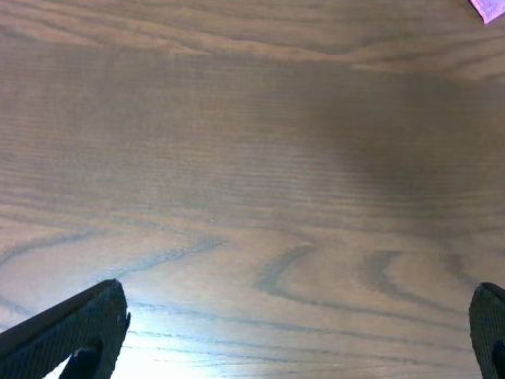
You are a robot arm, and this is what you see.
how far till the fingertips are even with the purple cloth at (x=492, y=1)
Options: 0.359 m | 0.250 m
0.359 m
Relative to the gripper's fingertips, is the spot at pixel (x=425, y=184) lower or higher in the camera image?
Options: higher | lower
higher
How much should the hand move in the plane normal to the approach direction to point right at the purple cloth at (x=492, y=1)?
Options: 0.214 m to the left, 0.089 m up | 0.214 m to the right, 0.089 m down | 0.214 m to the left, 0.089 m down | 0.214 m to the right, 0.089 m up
0.214 m to the right, 0.089 m up
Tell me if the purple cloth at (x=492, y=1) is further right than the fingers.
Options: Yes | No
Yes
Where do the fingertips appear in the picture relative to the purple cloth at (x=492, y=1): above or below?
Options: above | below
below
